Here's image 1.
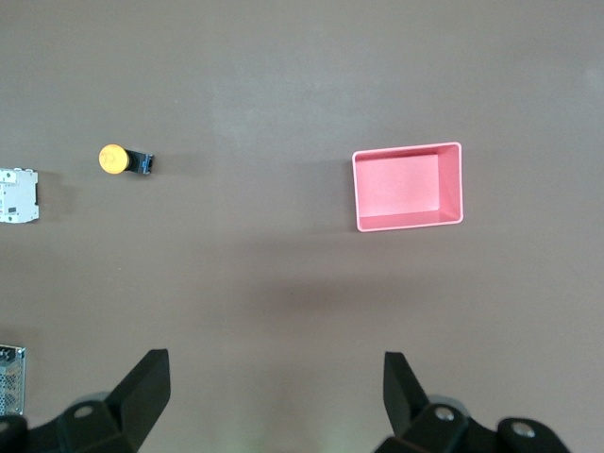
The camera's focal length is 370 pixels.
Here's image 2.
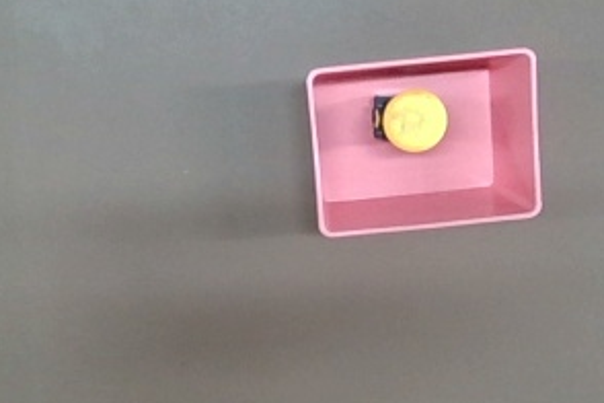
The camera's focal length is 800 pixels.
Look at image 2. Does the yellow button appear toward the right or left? right
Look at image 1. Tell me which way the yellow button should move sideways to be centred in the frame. right
